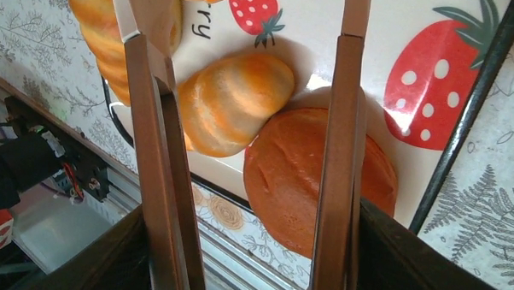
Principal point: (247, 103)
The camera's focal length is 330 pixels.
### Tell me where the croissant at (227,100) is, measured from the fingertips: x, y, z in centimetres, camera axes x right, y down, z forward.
(-1.3, -3.4, 9.7)

